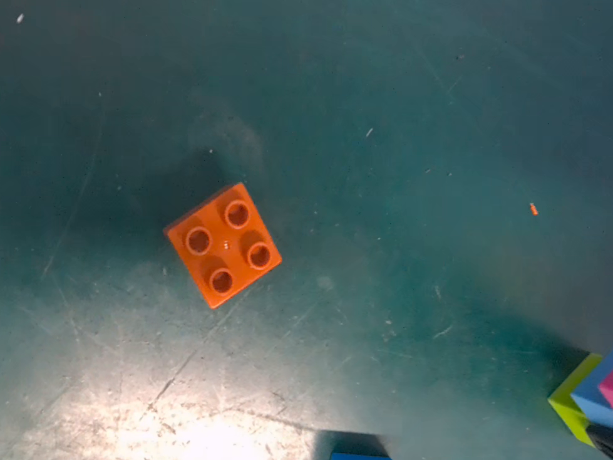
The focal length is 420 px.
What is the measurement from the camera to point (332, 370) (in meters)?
0.19

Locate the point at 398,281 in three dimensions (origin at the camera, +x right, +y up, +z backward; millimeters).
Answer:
(37, -22, -201)

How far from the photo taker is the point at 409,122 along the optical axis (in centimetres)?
19.4

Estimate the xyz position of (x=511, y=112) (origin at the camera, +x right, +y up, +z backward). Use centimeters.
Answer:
(8.1, 4.5, -21.3)

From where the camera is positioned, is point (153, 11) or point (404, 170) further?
point (404, 170)

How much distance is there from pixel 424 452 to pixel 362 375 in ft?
0.18

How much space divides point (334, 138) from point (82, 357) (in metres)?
0.13

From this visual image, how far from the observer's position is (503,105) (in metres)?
0.21

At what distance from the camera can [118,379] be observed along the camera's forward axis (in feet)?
0.50

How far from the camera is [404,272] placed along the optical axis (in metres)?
0.20

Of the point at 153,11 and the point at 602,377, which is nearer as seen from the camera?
the point at 153,11

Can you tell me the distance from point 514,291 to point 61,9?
0.22 meters

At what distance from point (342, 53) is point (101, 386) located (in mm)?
156

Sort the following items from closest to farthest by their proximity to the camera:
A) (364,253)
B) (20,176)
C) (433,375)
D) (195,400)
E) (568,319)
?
(20,176) < (195,400) < (364,253) < (433,375) < (568,319)

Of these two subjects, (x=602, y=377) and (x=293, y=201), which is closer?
(x=293, y=201)

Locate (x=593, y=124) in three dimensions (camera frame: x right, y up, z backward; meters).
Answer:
(0.120, 0.042, -0.231)

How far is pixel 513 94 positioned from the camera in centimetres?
21.3

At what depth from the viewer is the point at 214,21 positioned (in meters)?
0.16

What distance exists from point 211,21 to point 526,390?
0.713 ft

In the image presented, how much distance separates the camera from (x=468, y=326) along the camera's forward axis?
0.717 feet

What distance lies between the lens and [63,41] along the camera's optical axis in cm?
13.6

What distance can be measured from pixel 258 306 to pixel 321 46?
0.10 metres

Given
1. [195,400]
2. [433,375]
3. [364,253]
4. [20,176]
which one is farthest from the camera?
[433,375]
